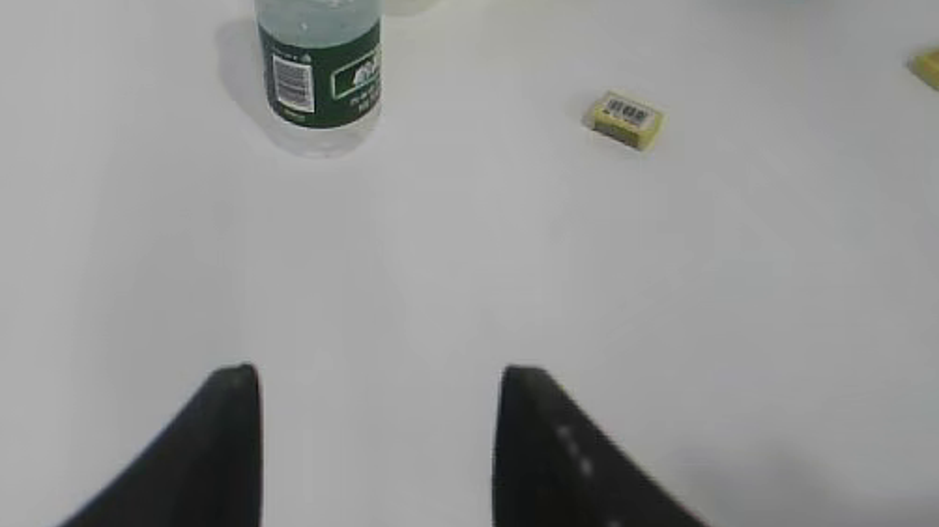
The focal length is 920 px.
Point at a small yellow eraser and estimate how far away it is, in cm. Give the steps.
Pixel: (623, 118)
Edges: (595, 106), (654, 133)
Apparent size = sqrt((654 - 595)^2 + (133 - 106)^2) = 65 px
Physical size: about 3.3 cm
Depth = focal length * physical size / apparent size = 920 * 3.3 / 65 = 46.7 cm
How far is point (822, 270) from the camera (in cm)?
42.2
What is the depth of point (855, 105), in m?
0.490
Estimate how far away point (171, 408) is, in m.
0.385
